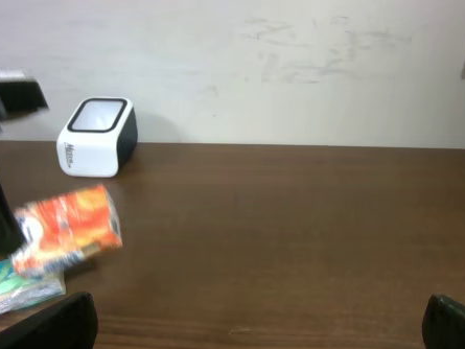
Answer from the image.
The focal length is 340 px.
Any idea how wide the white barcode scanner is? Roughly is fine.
approx. 115 mm

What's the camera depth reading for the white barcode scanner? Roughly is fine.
approx. 486 mm

